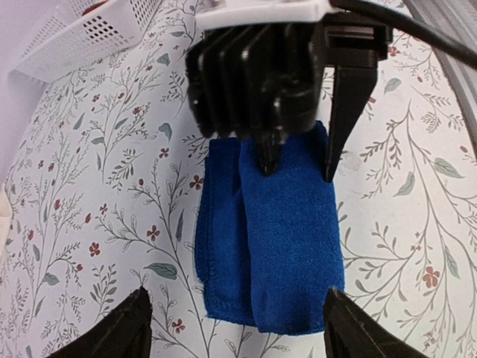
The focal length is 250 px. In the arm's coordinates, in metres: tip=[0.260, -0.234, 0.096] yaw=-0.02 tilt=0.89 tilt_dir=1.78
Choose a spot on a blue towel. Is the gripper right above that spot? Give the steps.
Blue towel: at (269, 264)
Spot straight below the gripper: (259, 297)
Gap right in the image ≈ 0.007 m
Gap up in the image ≈ 0.019 m
Image right, in the arm's axes = (cos(yaw), sin(yaw)) = (cos(-0.02), sin(-0.02)) = (1.000, -0.020)
Image up, in the arm's axes = (-sin(yaw), cos(yaw)) = (0.020, 1.000)
Move = gap right × image right + gap up × image up = 0.007 × (1.000, -0.020) + 0.019 × (0.020, 1.000) = (0.007, 0.019) m
Target = tip + move = (0.260, -0.234) + (0.007, 0.019) = (0.267, -0.215) m
Length of the move = √(0.007² + 0.019²) = 0.02025 m
Lined up (within 0.02 m)? 0.02025 ≥ 0.02, so no
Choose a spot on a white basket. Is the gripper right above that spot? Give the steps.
White basket: at (67, 40)
Spot straight below the gripper: (259, 297)
Gap right in the image ≈ -0.284 m
Gap up in the image ≈ 0.329 m
Image right, in the arm's axes = (cos(yaw), sin(yaw)) = (cos(-0.02), sin(-0.02)) = (1.000, -0.020)
Image up, in the arm's axes = (-sin(yaw), cos(yaw)) = (0.020, 1.000)
Move = gap right × image right + gap up × image up = -0.284 × (1.000, -0.020) + 0.329 × (0.020, 1.000) = (-0.277, 0.335) m
Target = tip + move = (0.260, -0.234) + (-0.277, 0.335) = (-0.017, 0.101) m
Length of the move = √((-0.277)² + 0.335²) = 0.435 m
Lined up (within 0.02 m)? 0.435 ≥ 0.02, so no
